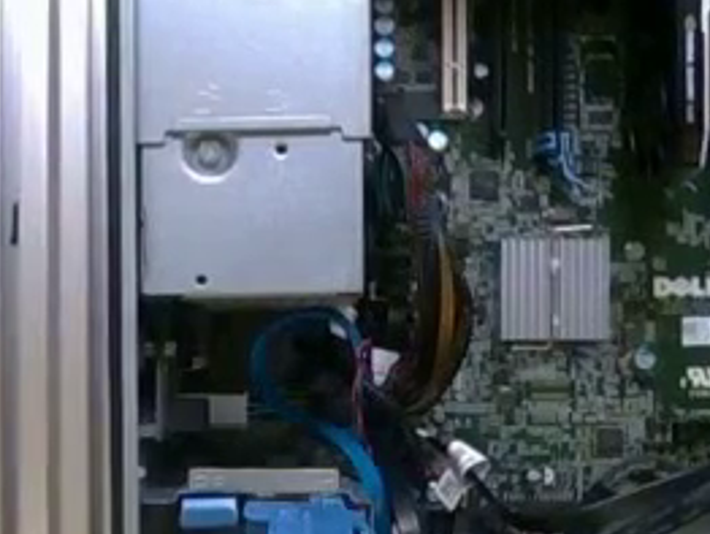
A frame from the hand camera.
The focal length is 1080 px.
Prompt: Which is the more faraway one, the spot at [283, 123] or the spot at [619, 475]?
Options: the spot at [283, 123] | the spot at [619, 475]
Response: the spot at [619, 475]

Prompt: Which of the spot at [527, 491] and the spot at [418, 256] is the camera farther from?
Options: the spot at [527, 491] | the spot at [418, 256]
Response: the spot at [527, 491]

Prompt: I want to know how far the spot at [667, 342] is from the camera.
Options: 45 cm | 27 cm | 127 cm | 76 cm
Response: 45 cm

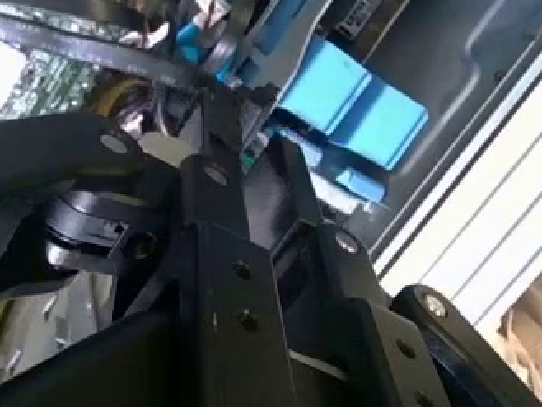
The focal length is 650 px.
Prompt: Which is the more faraway one, the spot at [139, 104] or the spot at [256, 200]?
Options: the spot at [256, 200] | the spot at [139, 104]
Response: the spot at [139, 104]

Prompt: Which of the spot at [379, 70] and the spot at [196, 363] is the camera farther from?
Options: the spot at [379, 70] | the spot at [196, 363]
Response: the spot at [379, 70]

Prompt: I want to know how far the spot at [417, 345] is from the camera.
Options: 19 cm | 75 cm | 38 cm | 10 cm
Response: 10 cm

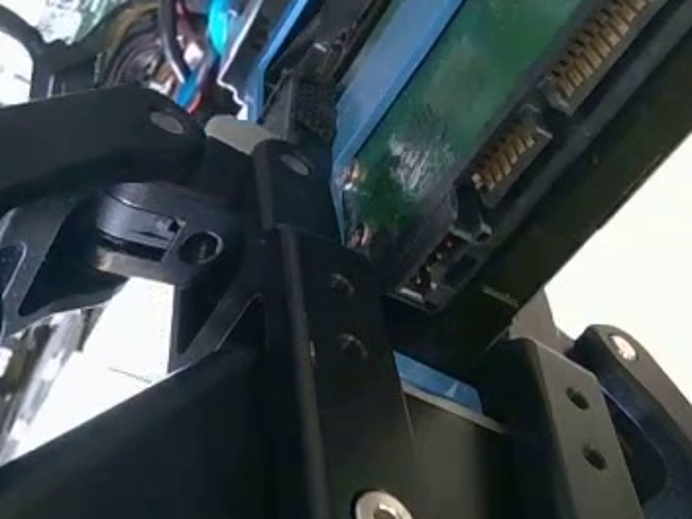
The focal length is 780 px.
Prompt: Which is the more faraway one, the spot at [614, 317] or the spot at [425, 242]?
Options: the spot at [425, 242] | the spot at [614, 317]
Response: the spot at [614, 317]

Prompt: Which of the spot at [575, 211] and the spot at [266, 461] is the camera farther from?
Options: the spot at [266, 461] | the spot at [575, 211]
Response: the spot at [575, 211]

Prompt: I want to know how far the spot at [480, 179] is from the camera.
Options: 36 cm | 6 cm | 10 cm | 19 cm
Response: 10 cm

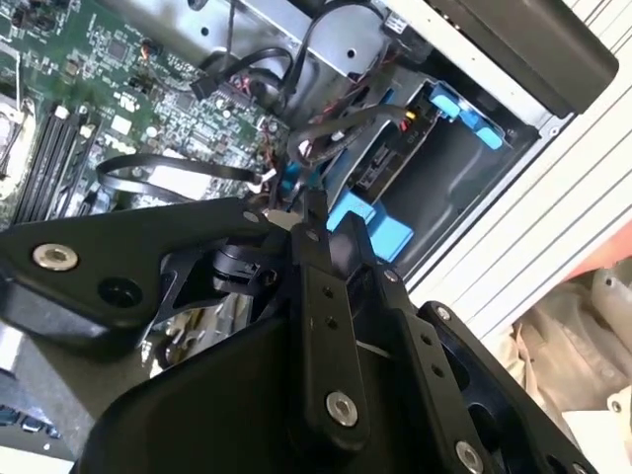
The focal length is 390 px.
Prompt: Which is the more faraway one, the spot at [613, 327] or the spot at [494, 112]?
Options: the spot at [613, 327] | the spot at [494, 112]
Response: the spot at [613, 327]

Prompt: Which of the spot at [602, 68] and the spot at [283, 297] is the camera farther from?
Options: the spot at [283, 297] | the spot at [602, 68]
Response: the spot at [602, 68]

Prompt: I want to know how far the spot at [482, 338] is from the camera.
Options: 92 cm | 52 cm | 165 cm
Response: 52 cm

